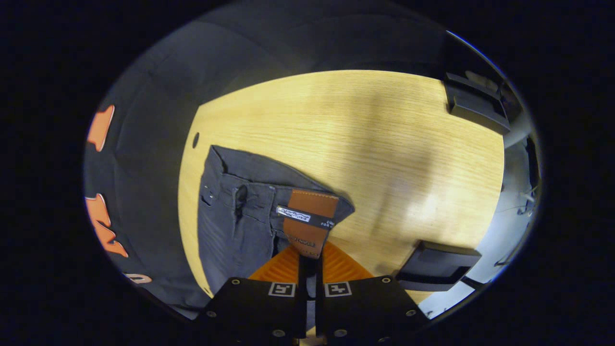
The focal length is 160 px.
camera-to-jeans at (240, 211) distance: 18.1cm
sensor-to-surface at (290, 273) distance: 8.6cm
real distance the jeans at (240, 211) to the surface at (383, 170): 17.3cm
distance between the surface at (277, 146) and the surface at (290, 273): 15.1cm
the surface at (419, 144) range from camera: 10.2cm
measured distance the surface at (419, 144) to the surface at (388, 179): 4.4cm
